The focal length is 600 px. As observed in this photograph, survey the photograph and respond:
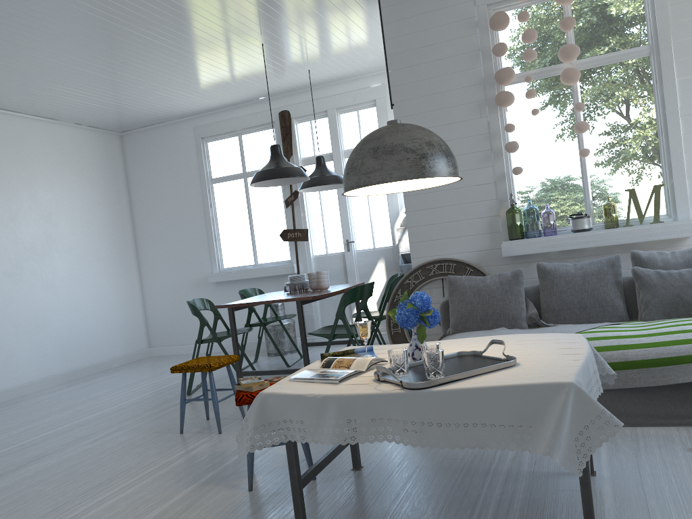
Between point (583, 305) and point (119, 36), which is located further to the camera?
point (119, 36)

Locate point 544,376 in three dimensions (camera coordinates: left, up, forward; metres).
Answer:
(-0.79, -0.42, 2.39)

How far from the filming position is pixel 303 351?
574cm

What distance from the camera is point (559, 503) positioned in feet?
9.27

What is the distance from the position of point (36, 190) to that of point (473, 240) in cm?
603

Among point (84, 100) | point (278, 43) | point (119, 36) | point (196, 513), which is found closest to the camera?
point (196, 513)

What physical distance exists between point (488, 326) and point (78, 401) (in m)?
4.71

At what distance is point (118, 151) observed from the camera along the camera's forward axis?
9.67 metres

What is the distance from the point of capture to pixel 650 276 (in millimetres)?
4399

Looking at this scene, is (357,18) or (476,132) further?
(357,18)

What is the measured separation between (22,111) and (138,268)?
292cm

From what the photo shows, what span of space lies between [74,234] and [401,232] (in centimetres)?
476

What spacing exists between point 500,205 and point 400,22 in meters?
1.95

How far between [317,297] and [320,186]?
8.27ft

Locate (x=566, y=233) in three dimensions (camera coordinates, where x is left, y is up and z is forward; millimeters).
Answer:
(-1912, 320, 5193)

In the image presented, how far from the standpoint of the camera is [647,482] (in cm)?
293

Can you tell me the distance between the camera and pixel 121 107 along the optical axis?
27.2 ft

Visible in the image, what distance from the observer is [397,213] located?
8129mm

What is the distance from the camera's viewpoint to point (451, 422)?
2.39 m

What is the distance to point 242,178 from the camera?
9058 mm

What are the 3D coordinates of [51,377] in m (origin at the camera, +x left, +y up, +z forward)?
(3.94, -1.43, 8.00)

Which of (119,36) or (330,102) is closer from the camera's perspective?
(119,36)

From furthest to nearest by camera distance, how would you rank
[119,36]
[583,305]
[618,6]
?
[119,36], [618,6], [583,305]
